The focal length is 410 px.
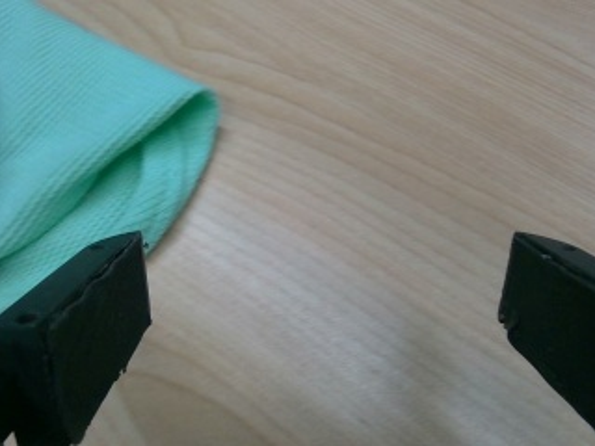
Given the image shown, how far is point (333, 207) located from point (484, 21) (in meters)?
0.124

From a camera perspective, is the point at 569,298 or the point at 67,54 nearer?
the point at 569,298

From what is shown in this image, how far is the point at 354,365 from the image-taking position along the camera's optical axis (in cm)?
12.4

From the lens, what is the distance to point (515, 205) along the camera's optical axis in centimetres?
14.9

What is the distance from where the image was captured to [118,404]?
118 mm

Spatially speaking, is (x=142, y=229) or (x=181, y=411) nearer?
(x=181, y=411)

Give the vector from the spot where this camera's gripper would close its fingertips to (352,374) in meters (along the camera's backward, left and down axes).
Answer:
(-0.011, -0.010, 0.040)

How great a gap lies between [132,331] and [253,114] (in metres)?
0.108

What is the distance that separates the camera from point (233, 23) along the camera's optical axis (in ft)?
0.621

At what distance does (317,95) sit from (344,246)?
0.069 metres

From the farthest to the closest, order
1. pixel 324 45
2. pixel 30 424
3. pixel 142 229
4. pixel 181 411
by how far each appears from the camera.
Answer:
pixel 324 45, pixel 142 229, pixel 181 411, pixel 30 424

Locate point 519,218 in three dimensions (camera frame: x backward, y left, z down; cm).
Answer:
(-14.7, -8.0, -0.2)

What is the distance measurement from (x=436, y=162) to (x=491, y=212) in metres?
0.028

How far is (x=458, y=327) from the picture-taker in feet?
0.425

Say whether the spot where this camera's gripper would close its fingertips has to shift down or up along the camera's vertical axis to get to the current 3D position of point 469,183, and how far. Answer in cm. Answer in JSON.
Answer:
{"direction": "up", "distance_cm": 2.1}

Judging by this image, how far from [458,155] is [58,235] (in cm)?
15.0

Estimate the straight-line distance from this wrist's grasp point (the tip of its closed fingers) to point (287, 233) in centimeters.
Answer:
3.2

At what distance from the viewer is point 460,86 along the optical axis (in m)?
0.173

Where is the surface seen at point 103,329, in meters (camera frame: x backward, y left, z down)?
(-0.071, 0.035, 0.019)

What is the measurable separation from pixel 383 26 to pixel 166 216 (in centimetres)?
13.3

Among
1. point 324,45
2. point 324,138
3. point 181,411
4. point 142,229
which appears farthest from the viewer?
point 324,45

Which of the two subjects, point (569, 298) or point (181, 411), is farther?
point (181, 411)

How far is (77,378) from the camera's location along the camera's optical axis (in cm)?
6.4

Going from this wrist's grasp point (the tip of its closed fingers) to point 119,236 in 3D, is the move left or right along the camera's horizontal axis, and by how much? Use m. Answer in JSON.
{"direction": "left", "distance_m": 0.044}

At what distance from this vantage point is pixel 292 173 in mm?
154

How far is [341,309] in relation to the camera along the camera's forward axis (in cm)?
13.2

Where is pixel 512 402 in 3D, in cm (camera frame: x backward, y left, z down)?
(-12.0, -6.4, 5.3)
